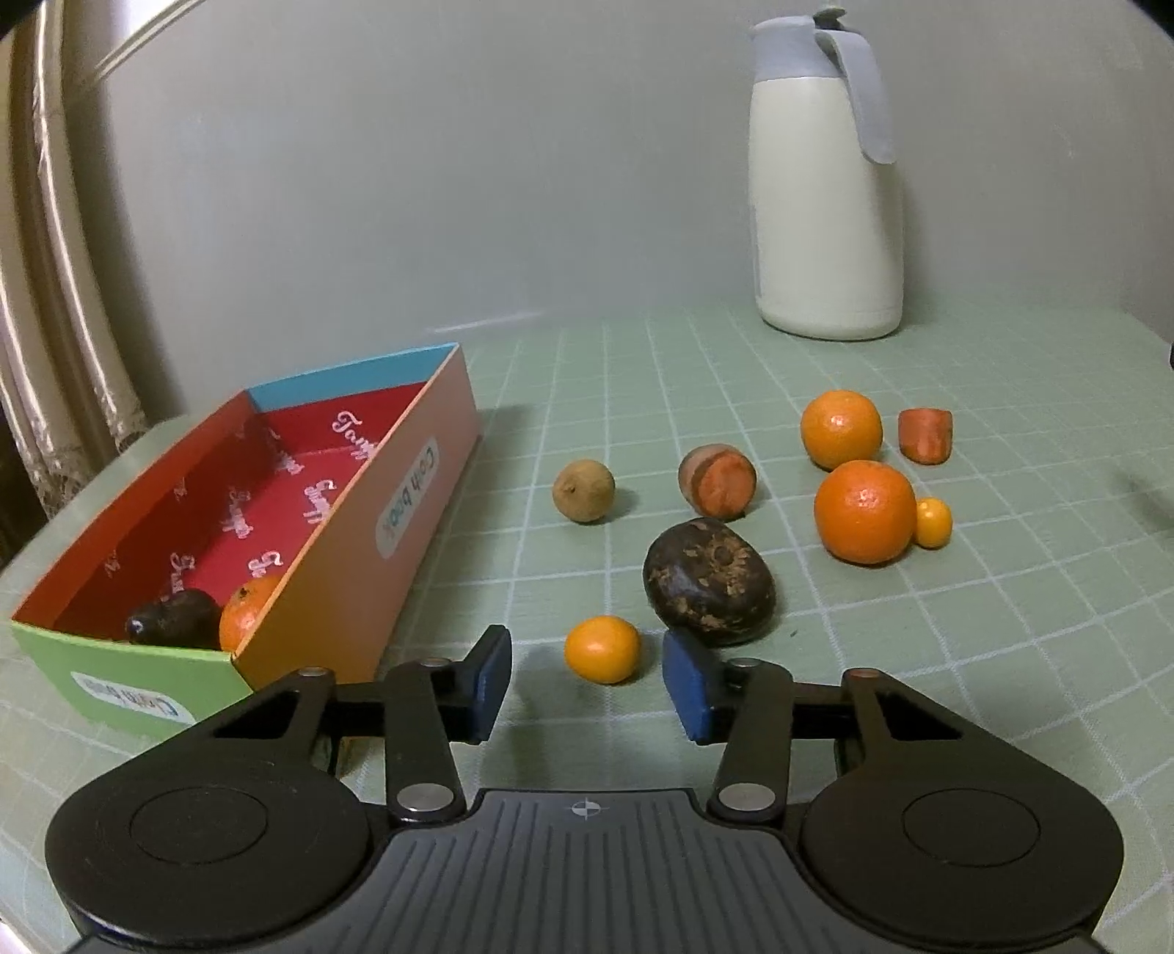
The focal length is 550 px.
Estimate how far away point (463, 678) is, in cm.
10.6
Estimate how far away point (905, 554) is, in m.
0.186
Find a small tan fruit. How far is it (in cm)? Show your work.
Position in the image: (583, 489)
Edge pixels: (562, 514), (608, 468)
Apparent size = √((608 - 562)² + (514 - 468)²) = 65 px
Actual size ≈ 2.7 cm
Distance = focal length × actual size / apparent size = 550 × 2.7 / 65 = 22.8 cm
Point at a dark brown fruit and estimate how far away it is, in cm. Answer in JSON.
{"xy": [707, 584], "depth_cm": 16.0}
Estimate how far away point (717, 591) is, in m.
0.158
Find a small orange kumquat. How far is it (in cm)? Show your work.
Position in the image: (601, 650)
Edge pixels: (564, 645), (642, 654)
Apparent size = √((642 - 564)² + (654 - 645)²) = 79 px
Actual size ≈ 2.3 cm
Distance = focal length × actual size / apparent size = 550 × 2.3 / 79 = 16.0 cm
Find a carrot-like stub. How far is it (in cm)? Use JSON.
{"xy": [926, 435], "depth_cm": 23.1}
